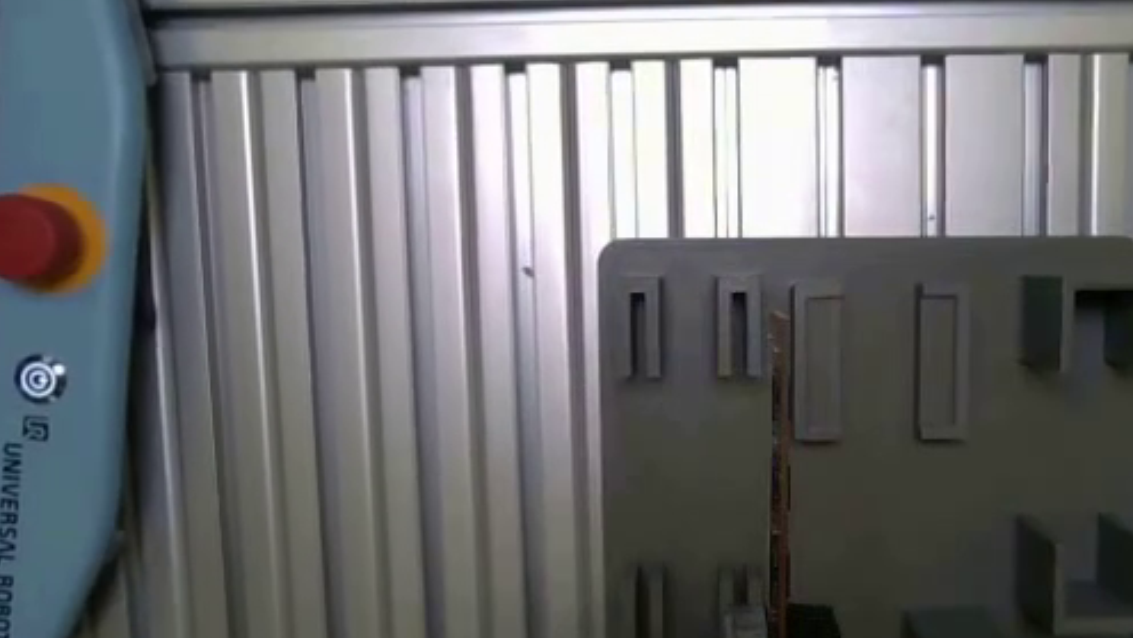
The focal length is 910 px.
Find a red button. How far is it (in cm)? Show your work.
Pixel: (26, 238)
Edges: (25, 195), (25, 282)
Span in pixels = 282 − 195 = 87 px
True span ≈ 2.8 cm
Depth = focal length × true span / span in pixels = 910 × 2.8 / 87 = 29.3 cm
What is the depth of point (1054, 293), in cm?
31.0
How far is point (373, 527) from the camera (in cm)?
35.3
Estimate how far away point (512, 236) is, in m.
0.35
